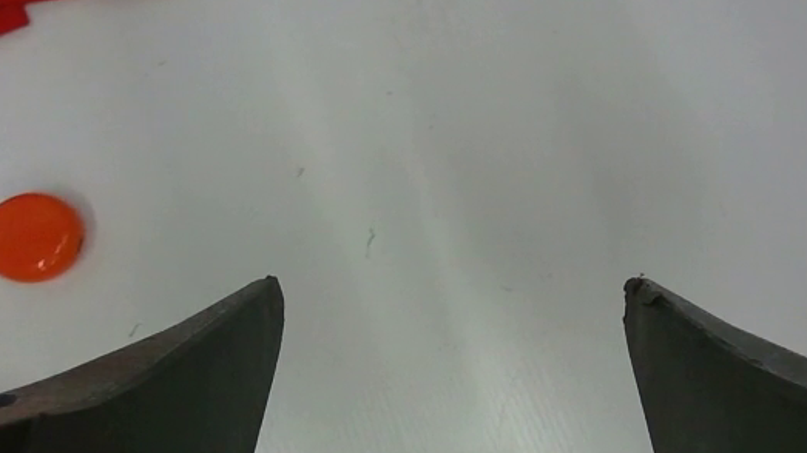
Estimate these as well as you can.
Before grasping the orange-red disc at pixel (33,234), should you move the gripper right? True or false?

False

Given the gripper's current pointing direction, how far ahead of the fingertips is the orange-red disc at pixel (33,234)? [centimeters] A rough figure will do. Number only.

11

